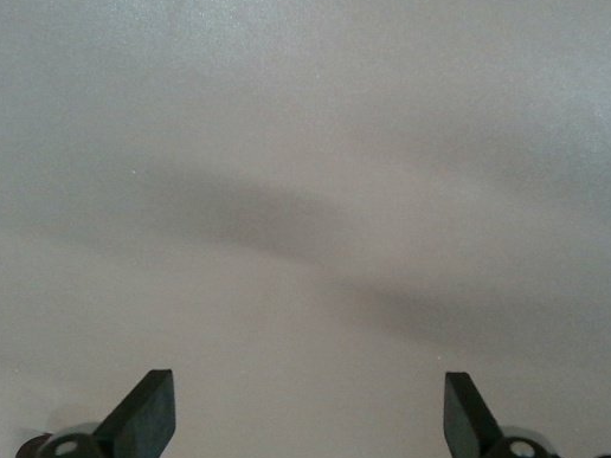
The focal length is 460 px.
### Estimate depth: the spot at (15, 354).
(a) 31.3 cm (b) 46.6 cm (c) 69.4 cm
a

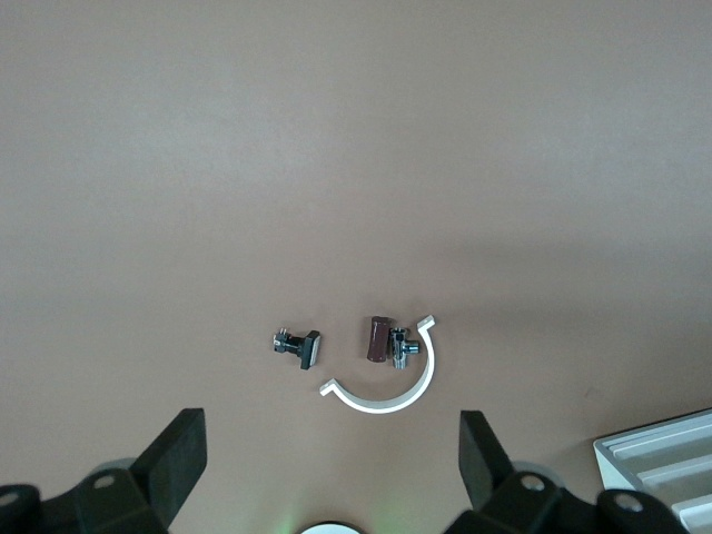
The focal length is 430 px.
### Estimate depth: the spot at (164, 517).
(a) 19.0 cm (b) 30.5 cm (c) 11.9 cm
c

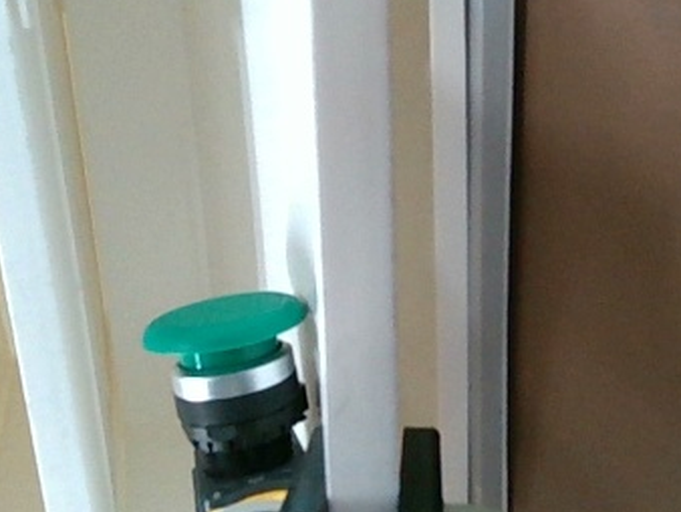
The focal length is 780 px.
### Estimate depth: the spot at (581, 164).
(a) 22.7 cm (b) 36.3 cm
a

